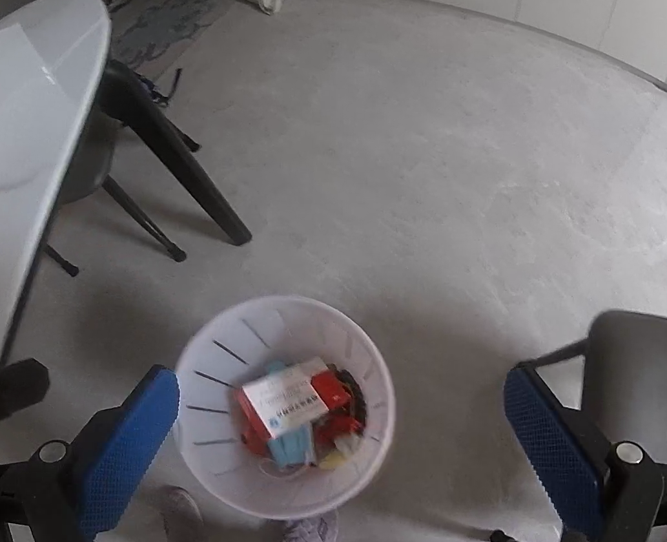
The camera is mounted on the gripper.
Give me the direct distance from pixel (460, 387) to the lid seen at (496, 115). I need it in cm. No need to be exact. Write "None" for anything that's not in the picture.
None
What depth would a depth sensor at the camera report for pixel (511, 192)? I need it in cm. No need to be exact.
108
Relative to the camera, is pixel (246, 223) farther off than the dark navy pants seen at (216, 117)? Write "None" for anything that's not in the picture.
None
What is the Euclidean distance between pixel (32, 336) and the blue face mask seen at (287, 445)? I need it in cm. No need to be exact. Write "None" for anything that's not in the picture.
111
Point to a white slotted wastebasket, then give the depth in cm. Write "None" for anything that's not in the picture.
(225, 349), 50 centimetres
